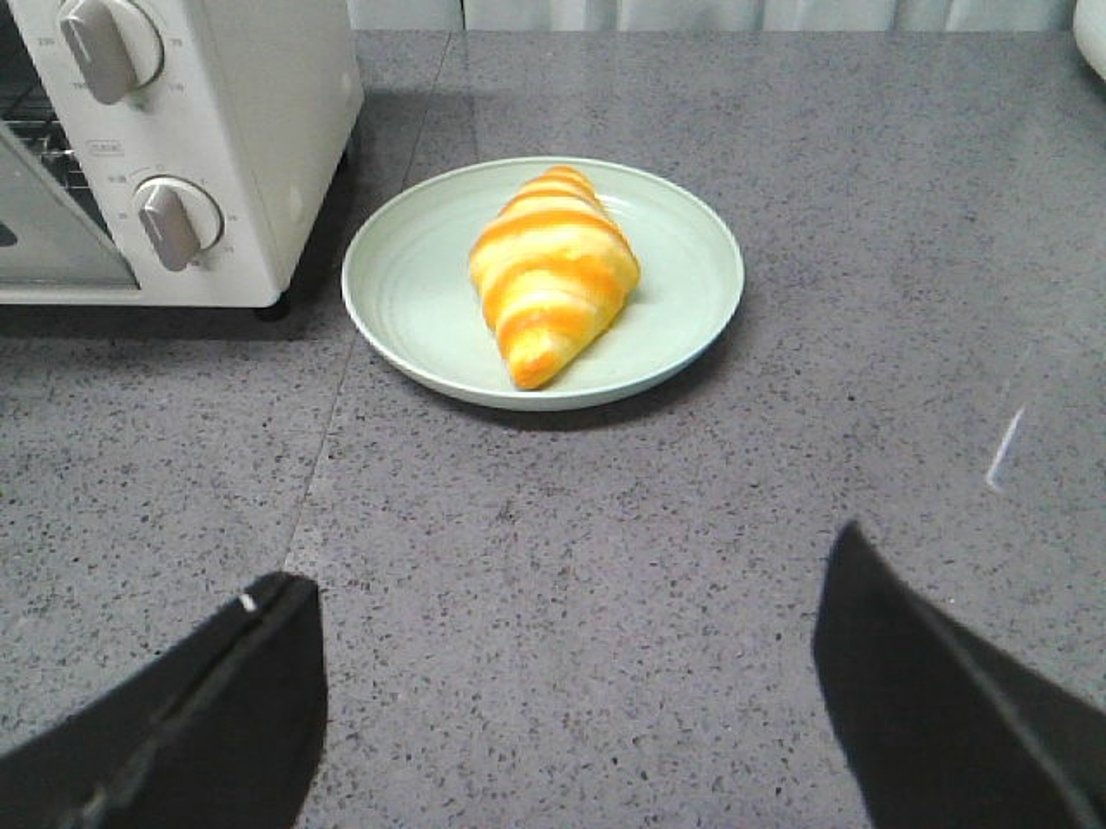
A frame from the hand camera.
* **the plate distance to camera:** 17.3 inches
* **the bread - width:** 3.0 inches
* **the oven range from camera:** 13.1 inches
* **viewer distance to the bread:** 15.3 inches
